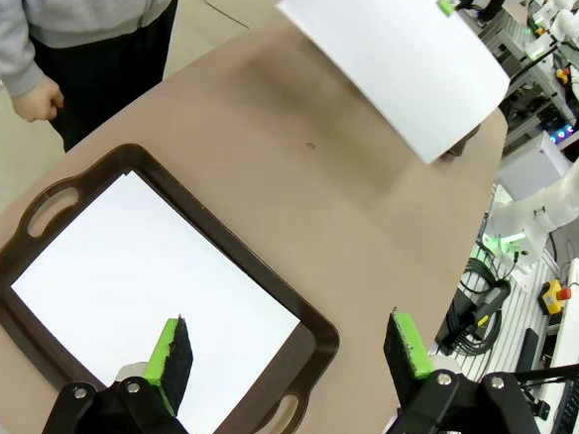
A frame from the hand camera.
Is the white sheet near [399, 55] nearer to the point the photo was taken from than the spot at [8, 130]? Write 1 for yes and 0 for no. 1
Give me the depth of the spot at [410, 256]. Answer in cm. 56.4
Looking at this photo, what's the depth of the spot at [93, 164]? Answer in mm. 403
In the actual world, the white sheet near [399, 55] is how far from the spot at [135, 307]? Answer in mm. 448
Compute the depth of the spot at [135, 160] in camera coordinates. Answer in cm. 43.4
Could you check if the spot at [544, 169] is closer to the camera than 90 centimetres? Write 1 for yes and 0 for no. 0
